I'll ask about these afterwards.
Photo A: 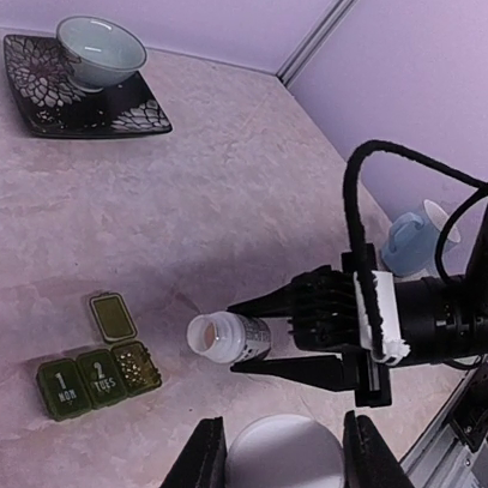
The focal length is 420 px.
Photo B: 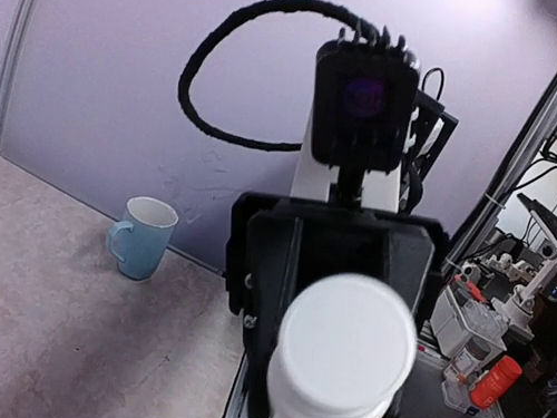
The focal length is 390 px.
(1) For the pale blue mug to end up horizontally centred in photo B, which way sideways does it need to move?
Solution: right
